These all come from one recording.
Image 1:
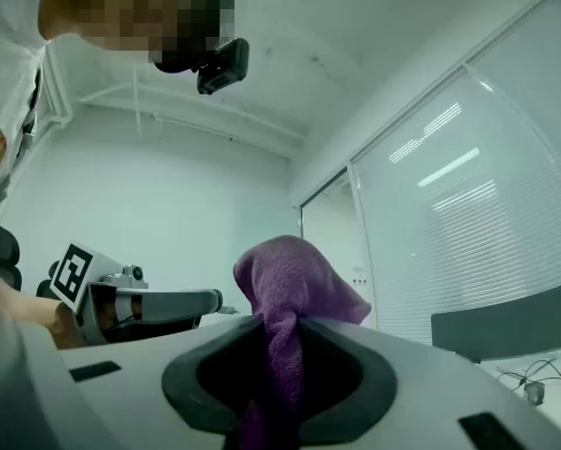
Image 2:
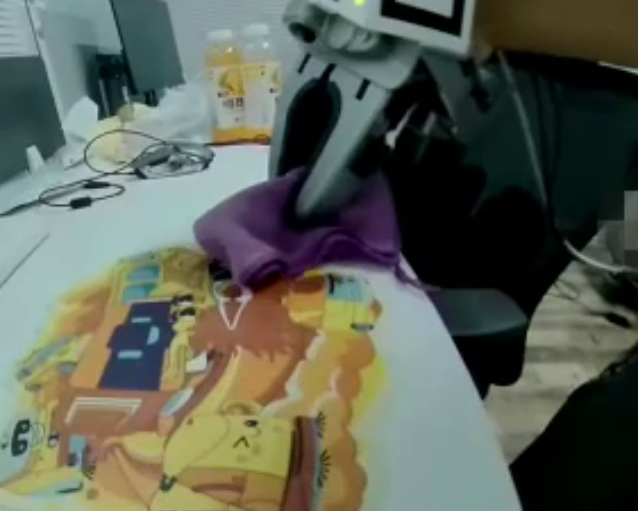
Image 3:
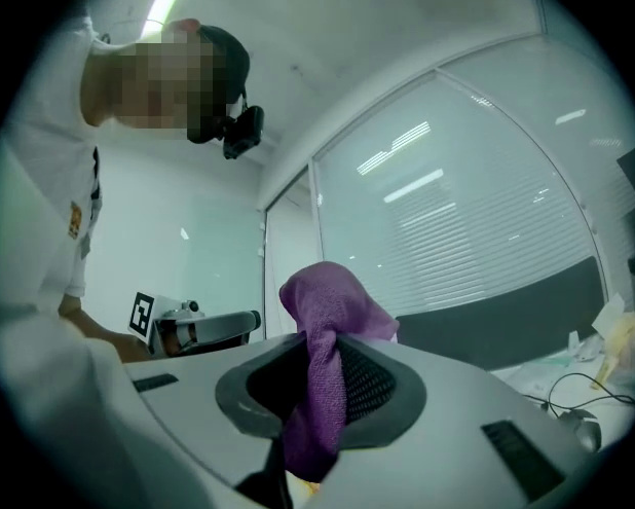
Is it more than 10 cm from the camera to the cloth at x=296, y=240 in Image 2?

Yes

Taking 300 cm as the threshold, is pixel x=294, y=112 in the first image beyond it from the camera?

No

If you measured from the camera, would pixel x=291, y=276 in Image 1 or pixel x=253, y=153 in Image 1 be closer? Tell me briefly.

That's pixel x=291, y=276 in Image 1.

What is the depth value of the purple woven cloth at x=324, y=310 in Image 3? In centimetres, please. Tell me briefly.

About 10.4 cm from the camera.

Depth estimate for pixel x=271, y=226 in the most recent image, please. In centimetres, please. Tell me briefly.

Approximately 186.5 cm.

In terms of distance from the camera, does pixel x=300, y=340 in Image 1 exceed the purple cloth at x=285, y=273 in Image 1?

No

